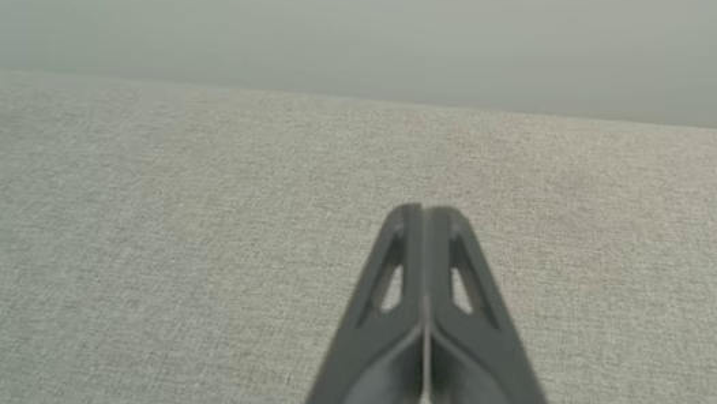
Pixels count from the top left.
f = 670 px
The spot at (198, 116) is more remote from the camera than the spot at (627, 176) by 0.067 m.
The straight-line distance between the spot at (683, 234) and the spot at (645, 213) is 0.022 m.
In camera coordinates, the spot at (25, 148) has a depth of 0.406 m.
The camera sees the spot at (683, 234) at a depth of 0.330 m.
